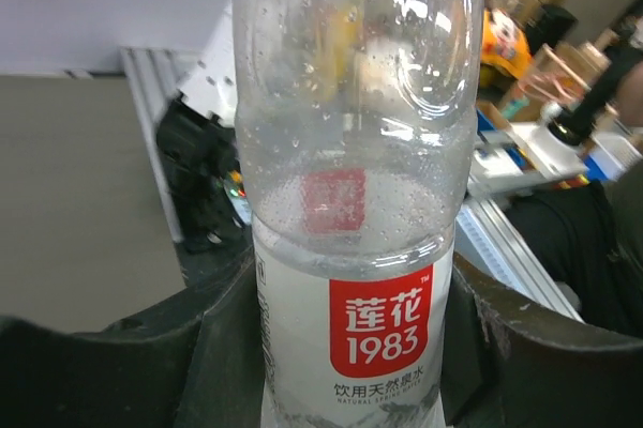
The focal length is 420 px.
### The red label @ (379, 317) vs. the labelled bottle @ (358, 26) — which is nearer the gripper? Tell me briefly.
That's the red label.

